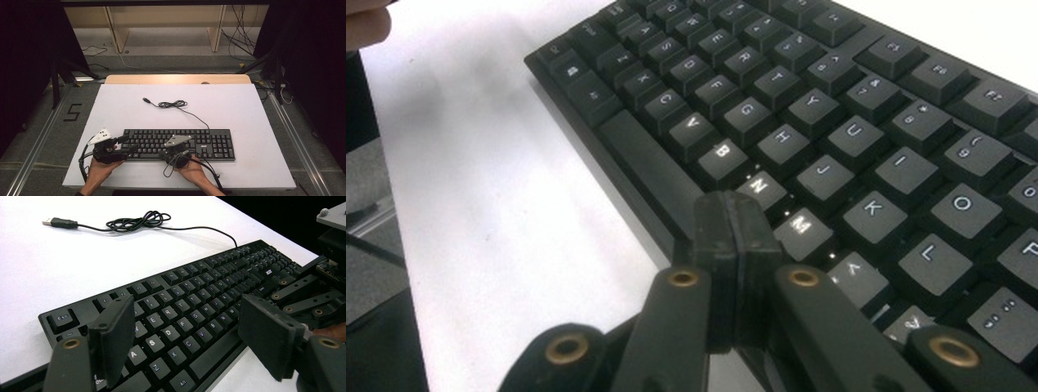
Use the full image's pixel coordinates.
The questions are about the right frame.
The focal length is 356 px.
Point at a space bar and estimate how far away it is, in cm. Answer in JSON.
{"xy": [642, 154], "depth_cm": 13.5}
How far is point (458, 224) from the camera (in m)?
0.156
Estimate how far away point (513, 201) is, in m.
0.157
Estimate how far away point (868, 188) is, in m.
0.112
